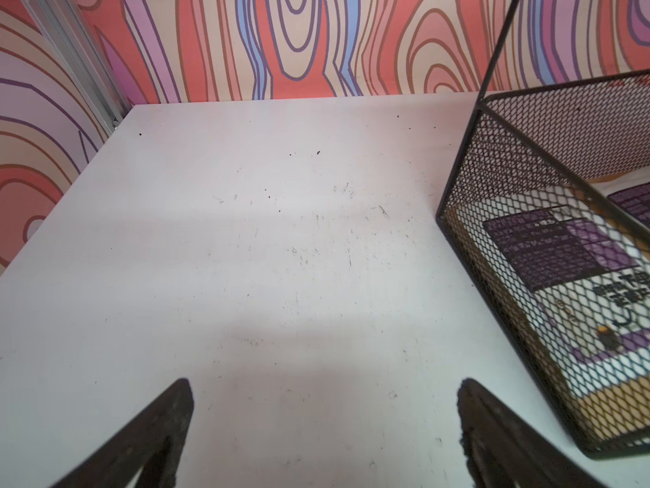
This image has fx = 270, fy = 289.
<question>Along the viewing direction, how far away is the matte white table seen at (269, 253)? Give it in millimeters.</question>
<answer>About 219 millimeters from the camera.</answer>
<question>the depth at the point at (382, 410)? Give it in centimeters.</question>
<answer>Somewhere near 15.4 centimeters.</answer>
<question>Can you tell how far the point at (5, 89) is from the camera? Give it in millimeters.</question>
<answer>I'd estimate 268 millimeters.</answer>
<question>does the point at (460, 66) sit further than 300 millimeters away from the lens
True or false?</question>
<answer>true</answer>
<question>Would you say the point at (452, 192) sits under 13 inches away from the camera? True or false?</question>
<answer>true</answer>
